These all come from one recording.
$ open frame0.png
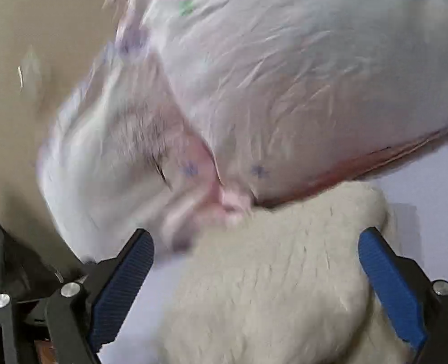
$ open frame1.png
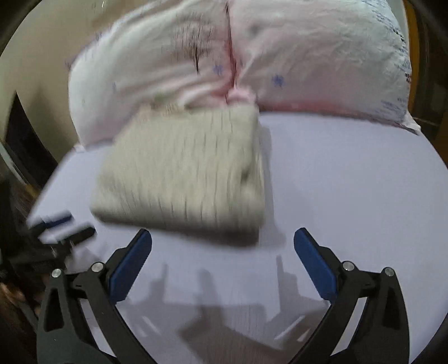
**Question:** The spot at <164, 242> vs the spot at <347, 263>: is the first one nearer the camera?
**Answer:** No

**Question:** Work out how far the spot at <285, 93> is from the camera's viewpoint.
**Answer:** The spot at <285, 93> sits about 27.0 centimetres away.

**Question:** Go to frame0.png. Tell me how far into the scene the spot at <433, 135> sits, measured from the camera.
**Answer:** 20.9 centimetres.

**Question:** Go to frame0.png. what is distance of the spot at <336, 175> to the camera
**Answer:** Roughly 28.1 centimetres from the viewpoint.

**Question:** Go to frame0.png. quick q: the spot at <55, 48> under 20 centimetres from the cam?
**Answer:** No

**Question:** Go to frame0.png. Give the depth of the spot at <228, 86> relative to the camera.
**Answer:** Around 24.9 centimetres.

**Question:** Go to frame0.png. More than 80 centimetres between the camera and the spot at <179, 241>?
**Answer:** No

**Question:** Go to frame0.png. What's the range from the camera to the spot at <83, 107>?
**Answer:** I'd estimate 38.3 centimetres.

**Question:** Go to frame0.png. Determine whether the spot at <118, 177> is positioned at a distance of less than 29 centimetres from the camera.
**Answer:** No

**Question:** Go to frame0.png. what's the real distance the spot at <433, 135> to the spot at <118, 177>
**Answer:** It's about 41.3 centimetres.

